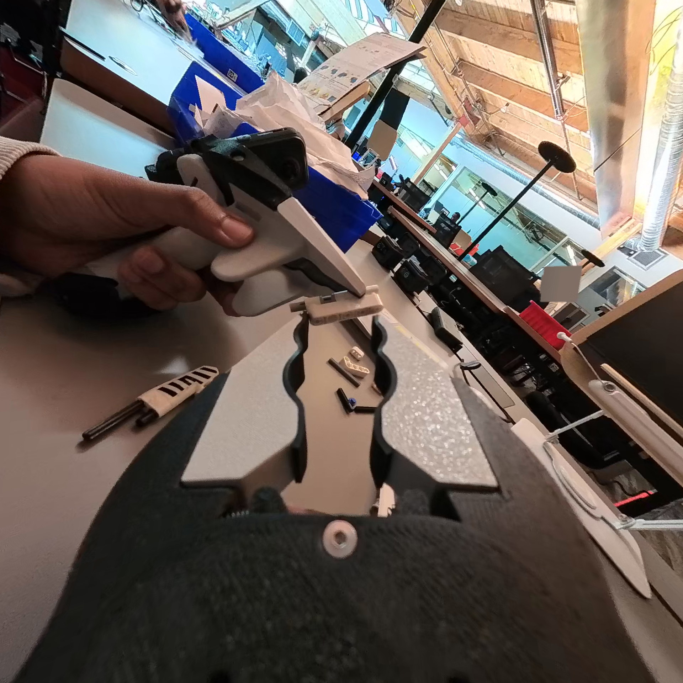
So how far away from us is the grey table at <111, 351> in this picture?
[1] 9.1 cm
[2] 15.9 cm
2
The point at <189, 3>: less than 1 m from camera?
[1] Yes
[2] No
2
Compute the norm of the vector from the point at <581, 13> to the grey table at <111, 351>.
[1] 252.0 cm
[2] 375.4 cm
2
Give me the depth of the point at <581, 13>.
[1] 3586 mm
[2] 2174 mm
2
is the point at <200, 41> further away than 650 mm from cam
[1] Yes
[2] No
1
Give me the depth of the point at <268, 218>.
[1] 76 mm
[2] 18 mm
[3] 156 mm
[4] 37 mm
3
